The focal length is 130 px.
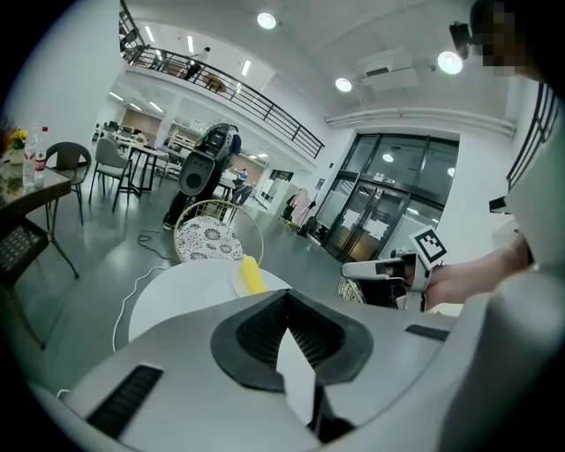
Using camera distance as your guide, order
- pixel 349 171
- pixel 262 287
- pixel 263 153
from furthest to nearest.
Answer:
pixel 263 153, pixel 349 171, pixel 262 287

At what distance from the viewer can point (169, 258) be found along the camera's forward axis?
0.991 metres

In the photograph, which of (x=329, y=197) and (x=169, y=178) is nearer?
(x=169, y=178)

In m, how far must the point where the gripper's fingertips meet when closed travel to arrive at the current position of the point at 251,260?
0.360

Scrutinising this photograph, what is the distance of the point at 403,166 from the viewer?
283.9 cm

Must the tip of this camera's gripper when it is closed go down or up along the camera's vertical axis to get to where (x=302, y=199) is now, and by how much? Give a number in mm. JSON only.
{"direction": "up", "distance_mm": 983}

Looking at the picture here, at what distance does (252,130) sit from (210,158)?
3524 mm

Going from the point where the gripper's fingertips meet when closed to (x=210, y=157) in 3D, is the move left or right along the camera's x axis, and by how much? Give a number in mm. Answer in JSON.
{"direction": "left", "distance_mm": 748}

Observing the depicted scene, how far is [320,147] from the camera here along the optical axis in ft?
16.702

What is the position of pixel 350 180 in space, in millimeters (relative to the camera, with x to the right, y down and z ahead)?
(2254, -1538, 4160)

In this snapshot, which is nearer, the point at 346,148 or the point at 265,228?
the point at 265,228

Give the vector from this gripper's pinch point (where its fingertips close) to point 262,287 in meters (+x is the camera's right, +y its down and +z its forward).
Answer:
(-0.075, 0.135, 0.272)

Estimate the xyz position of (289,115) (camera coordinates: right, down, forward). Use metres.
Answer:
(0.155, -3.901, 3.928)

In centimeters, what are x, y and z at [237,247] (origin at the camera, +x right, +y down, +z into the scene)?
(-31.5, 14.6, 84.8)

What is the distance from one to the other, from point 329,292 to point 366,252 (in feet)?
6.439

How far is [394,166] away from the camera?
3070mm

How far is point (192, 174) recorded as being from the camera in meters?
1.103

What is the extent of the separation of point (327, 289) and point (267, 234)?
1.801m

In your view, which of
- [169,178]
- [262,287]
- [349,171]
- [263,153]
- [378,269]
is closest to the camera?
[378,269]

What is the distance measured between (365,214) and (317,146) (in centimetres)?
345.2

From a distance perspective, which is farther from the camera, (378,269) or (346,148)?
(346,148)

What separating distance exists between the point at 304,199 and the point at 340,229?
5.259 ft

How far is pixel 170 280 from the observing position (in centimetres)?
26.0

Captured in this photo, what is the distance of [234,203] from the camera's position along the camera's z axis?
194.0 cm

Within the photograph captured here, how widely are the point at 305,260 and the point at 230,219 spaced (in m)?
1.781

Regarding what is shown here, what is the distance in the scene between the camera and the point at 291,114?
13.053 feet

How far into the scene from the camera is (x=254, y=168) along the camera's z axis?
5.946 meters
